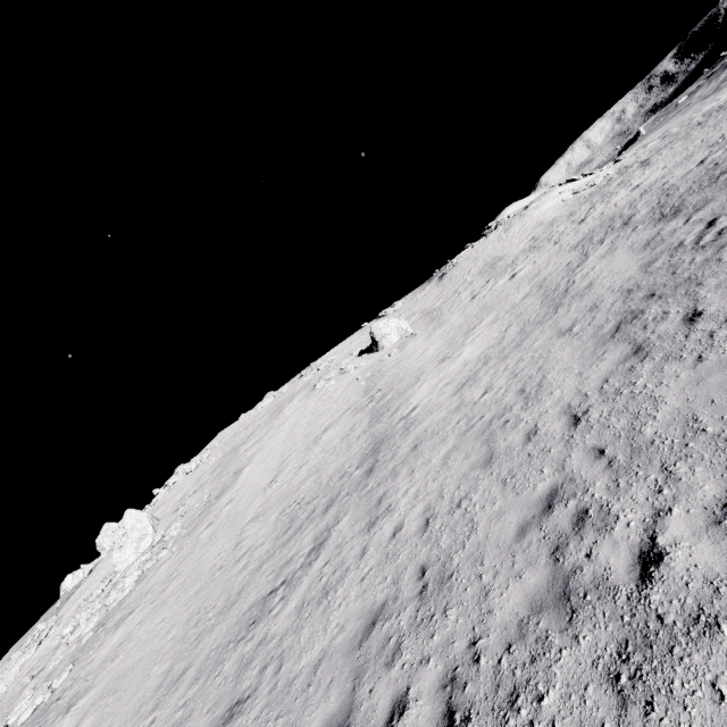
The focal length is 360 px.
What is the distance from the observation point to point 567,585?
4992 mm

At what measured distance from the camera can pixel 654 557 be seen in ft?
14.7

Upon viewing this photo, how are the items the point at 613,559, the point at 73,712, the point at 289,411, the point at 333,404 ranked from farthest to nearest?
the point at 289,411 → the point at 333,404 → the point at 73,712 → the point at 613,559

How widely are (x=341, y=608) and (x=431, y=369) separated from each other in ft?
40.9

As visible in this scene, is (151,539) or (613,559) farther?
(151,539)

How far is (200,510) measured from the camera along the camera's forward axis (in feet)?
79.3

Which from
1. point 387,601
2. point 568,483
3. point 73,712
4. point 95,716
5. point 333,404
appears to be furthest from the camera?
point 333,404

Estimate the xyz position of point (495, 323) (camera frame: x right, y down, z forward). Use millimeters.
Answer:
(6542, -1993, 17969)

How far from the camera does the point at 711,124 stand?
21156 millimetres

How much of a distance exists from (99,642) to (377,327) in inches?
966

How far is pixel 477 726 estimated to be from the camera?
14.4 ft

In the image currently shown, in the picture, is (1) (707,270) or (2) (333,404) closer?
(1) (707,270)

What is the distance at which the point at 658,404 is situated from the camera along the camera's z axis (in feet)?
21.1

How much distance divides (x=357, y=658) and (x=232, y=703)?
13.3ft

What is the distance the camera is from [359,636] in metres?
7.20

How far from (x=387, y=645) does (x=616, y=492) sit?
4.69 metres

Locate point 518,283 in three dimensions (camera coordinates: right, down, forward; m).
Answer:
(8.99, -4.64, 21.08)

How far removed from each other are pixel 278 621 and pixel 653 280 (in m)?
14.1

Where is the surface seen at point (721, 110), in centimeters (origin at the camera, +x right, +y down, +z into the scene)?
(2246, -1584, 2278)

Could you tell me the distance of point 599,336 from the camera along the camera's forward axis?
32.7ft

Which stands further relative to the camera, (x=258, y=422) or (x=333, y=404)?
(x=258, y=422)

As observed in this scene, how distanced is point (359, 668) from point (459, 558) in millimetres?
2624

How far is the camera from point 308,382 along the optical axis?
3569 cm
